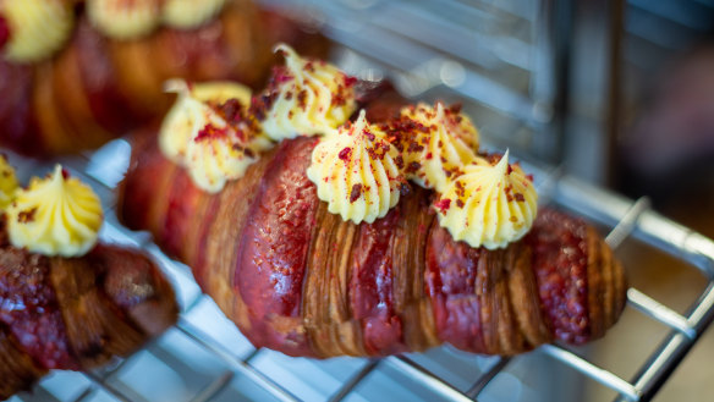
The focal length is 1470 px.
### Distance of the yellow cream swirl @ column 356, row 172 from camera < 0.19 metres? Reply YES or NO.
NO

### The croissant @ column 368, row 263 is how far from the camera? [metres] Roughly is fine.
around 0.40 metres

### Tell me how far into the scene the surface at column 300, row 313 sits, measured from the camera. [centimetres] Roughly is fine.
around 40 centimetres

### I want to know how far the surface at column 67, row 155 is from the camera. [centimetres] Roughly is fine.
around 50 centimetres

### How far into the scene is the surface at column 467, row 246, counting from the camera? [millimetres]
around 394 millimetres

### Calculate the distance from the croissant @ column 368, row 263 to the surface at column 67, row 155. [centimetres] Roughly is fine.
around 15 centimetres

